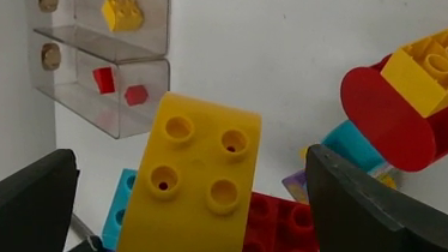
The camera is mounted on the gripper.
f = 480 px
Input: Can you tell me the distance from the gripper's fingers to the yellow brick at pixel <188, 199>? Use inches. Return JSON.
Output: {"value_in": 1.0}
